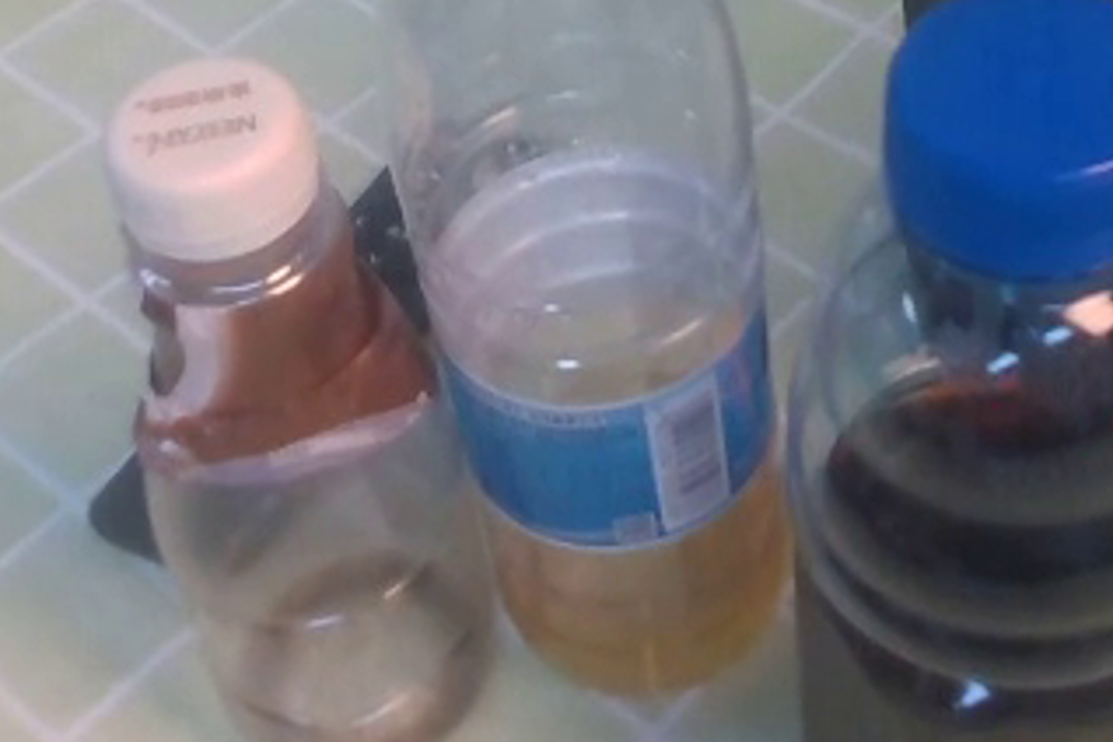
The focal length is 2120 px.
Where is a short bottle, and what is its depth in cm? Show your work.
Position in the image: (292, 428)
Edge pixels: (138, 449), (435, 382)
Size in the image = √((435 − 138)² + (449 − 382)²) = 304 px
Physical size ≈ 5.2 cm
Depth = focal length × physical size ÷ size in the image = 2120 × 5.2 ÷ 304 = 36.3 cm
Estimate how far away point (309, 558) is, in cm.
38.4
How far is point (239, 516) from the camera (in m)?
0.369
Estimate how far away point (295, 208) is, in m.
0.334
